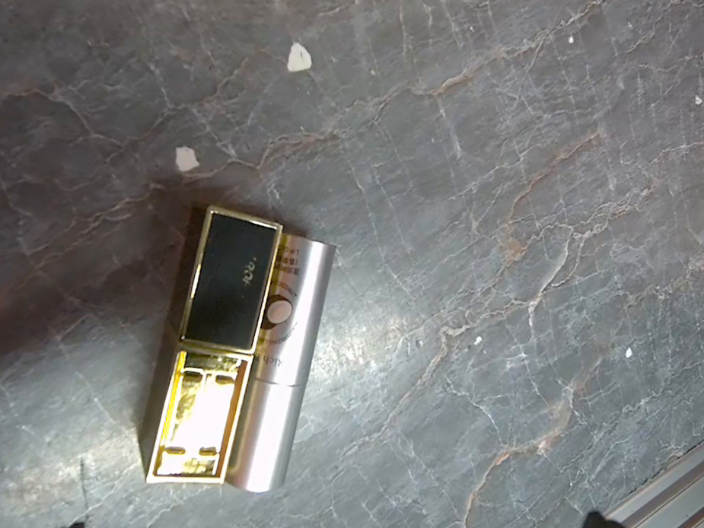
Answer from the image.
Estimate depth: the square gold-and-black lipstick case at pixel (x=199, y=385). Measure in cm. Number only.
14.8
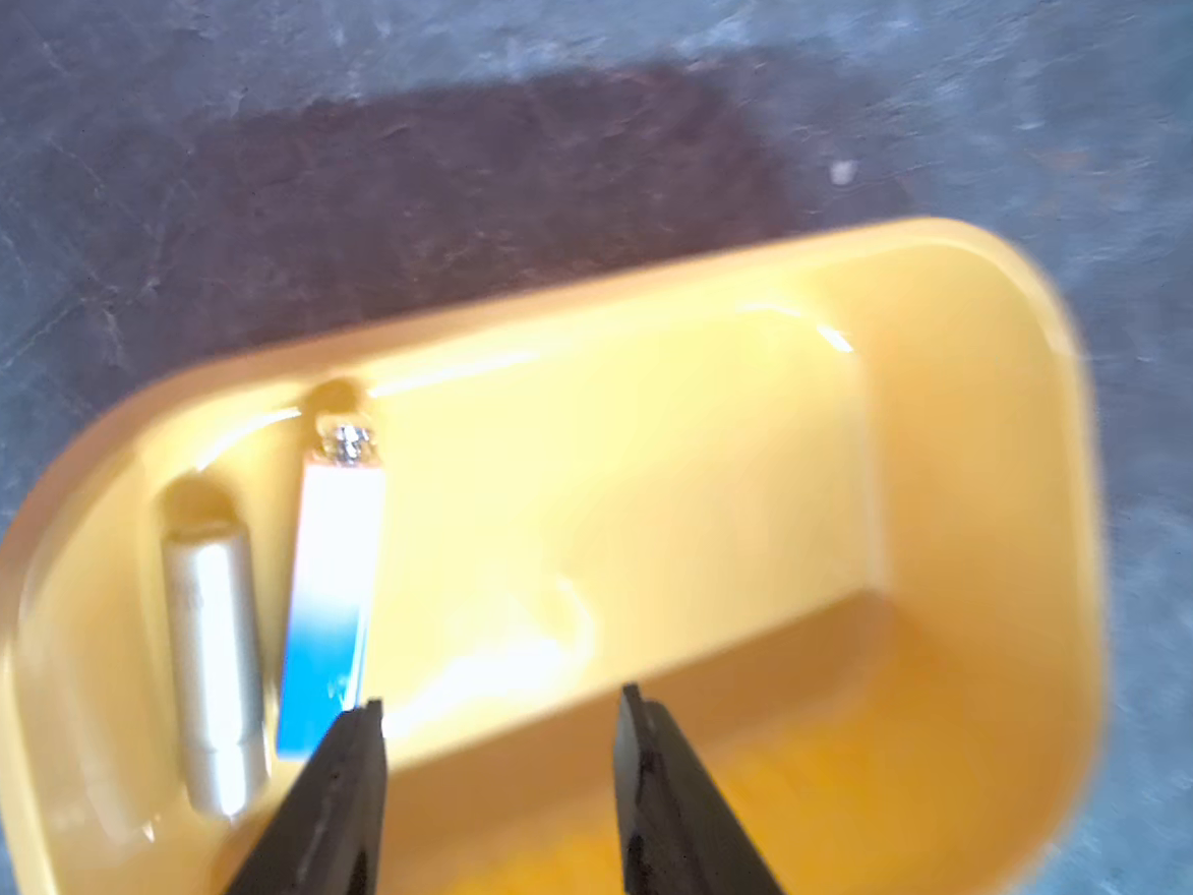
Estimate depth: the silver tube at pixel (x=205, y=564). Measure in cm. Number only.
16.5
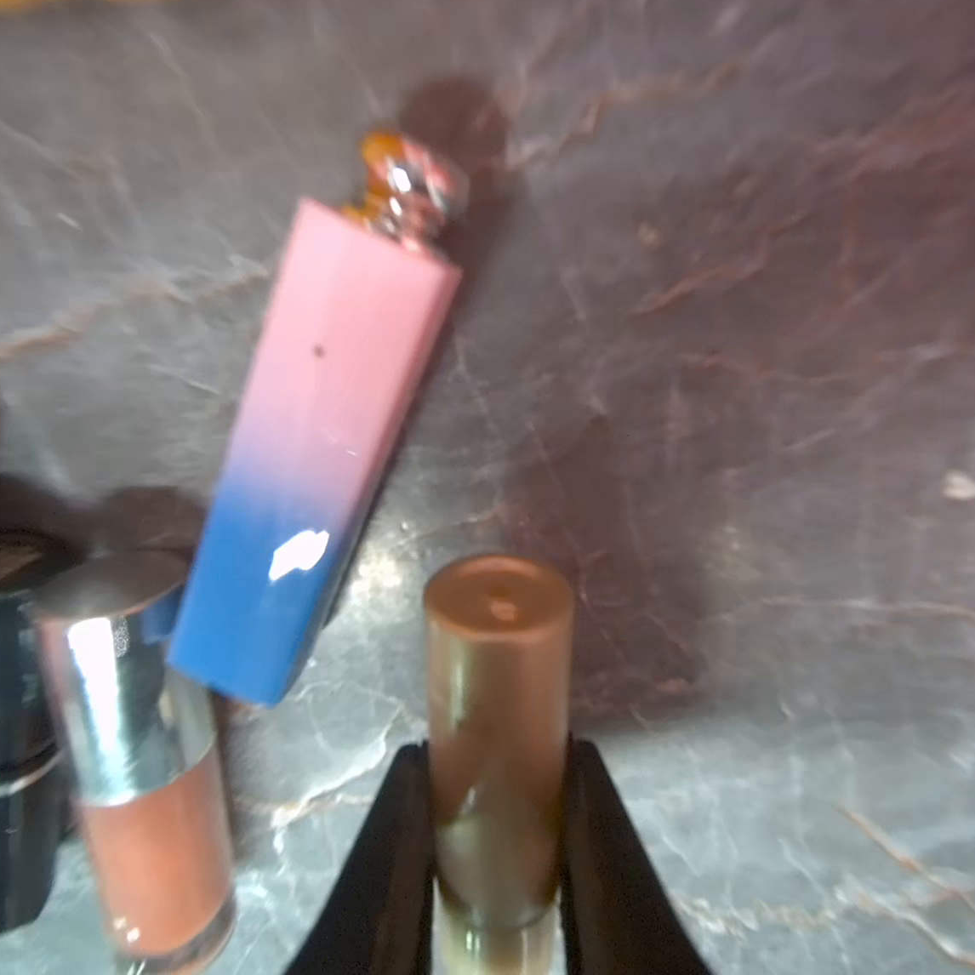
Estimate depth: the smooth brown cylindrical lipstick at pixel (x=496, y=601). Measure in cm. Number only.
7.6
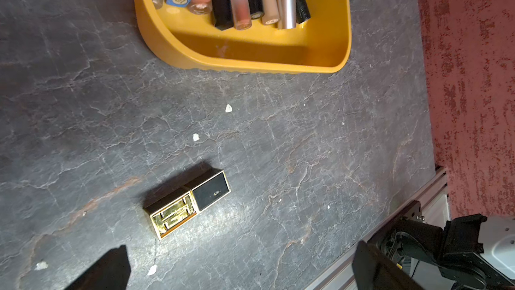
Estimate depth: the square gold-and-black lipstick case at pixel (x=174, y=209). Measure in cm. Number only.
20.4
